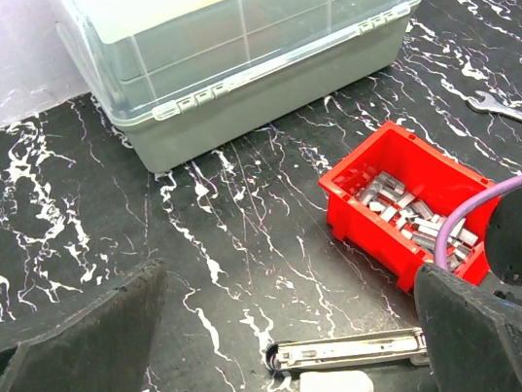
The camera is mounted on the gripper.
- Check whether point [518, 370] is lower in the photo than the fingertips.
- Yes
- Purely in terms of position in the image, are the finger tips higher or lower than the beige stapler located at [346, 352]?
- Higher
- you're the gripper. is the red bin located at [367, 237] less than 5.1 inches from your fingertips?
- No
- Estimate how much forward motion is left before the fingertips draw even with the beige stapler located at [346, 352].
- About 0.071 meters
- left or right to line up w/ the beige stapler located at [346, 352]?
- Right
